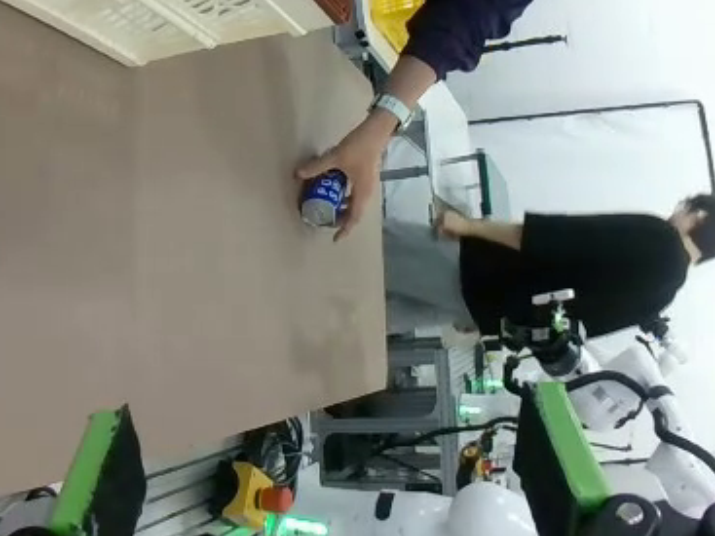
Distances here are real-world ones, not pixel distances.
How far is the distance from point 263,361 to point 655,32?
471.2 cm

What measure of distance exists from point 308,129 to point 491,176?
2.123 meters

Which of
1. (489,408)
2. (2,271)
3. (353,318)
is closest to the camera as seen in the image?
(2,271)

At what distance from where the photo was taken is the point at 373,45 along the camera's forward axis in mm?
1468

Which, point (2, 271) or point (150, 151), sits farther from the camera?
point (150, 151)

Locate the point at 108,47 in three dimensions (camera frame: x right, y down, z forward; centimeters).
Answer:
(-20.5, -18.2, 53.9)

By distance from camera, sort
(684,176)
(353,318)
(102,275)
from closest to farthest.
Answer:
1. (102,275)
2. (353,318)
3. (684,176)

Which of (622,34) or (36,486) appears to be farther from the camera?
(622,34)

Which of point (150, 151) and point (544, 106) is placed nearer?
point (150, 151)

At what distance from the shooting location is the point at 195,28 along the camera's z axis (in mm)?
523

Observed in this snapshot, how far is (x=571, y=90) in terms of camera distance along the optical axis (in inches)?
187.08

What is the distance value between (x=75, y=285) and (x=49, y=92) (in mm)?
151

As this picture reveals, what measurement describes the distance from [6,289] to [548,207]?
4635 millimetres

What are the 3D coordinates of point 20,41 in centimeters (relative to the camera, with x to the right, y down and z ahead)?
(-24.5, -16.5, 45.6)

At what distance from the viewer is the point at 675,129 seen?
176.17 inches

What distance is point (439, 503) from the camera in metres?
1.081

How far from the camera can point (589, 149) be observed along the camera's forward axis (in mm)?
4687

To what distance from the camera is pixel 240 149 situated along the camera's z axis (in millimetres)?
802

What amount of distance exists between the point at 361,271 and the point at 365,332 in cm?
10.4

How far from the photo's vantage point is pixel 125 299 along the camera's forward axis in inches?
22.57

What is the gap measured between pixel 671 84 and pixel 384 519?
172.22 inches

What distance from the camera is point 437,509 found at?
1.071m

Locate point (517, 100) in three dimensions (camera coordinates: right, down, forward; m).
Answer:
(1.165, -1.188, 4.898)
